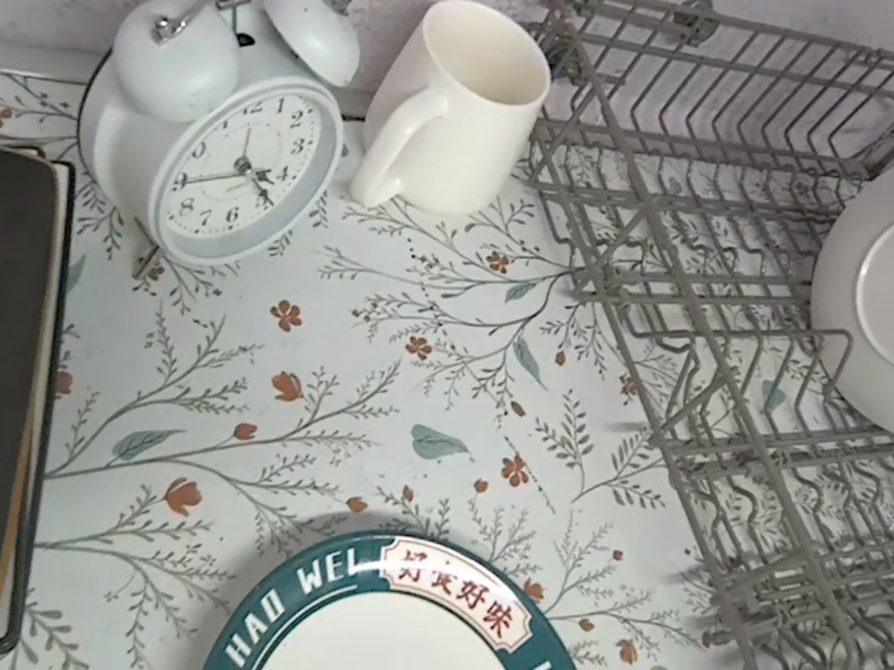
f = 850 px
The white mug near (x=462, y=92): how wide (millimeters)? Something like 83 millimeters.
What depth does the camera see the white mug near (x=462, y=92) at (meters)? Maybe 0.437 meters.
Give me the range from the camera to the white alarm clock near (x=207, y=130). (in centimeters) Somewhere near 33.8 centimeters.
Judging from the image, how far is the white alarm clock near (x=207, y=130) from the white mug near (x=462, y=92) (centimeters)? approx 14.7 centimeters
